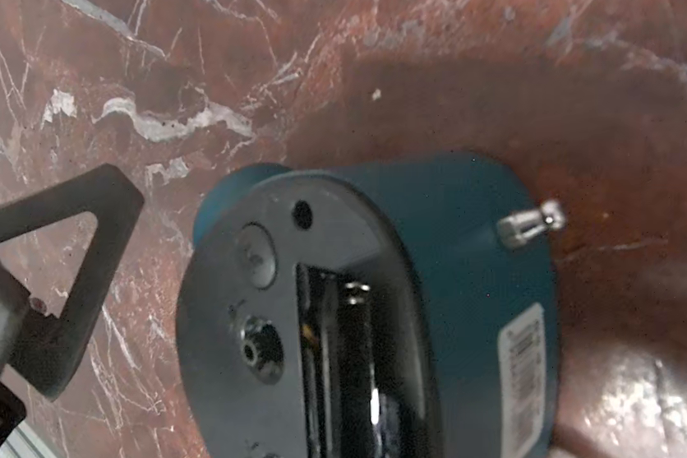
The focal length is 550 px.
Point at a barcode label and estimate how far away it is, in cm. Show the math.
Position in the image: (524, 358)
Edge pixels: (521, 314), (523, 457)
Apparent size = √((523 − 521)² + (457 − 314)²) = 143 px
Real size ≈ 2.9 cm
Distance from the camera = focal length × real size ÷ apparent size = 550 × 2.9 ÷ 143 = 11.2 cm
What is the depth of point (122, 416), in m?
0.311
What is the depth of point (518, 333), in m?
0.110
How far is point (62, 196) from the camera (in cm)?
17.0
